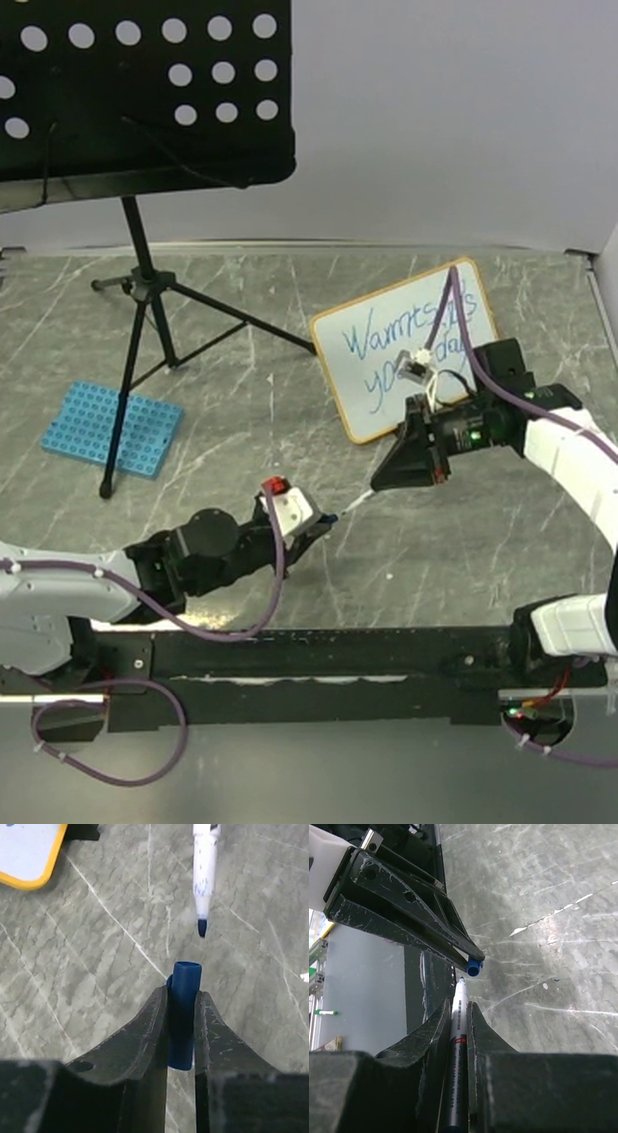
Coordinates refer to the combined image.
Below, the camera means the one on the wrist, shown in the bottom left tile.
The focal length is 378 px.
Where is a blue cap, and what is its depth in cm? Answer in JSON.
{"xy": [181, 1025], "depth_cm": 14.3}
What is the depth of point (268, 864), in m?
0.321
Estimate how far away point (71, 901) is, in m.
0.306
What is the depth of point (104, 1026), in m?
0.256
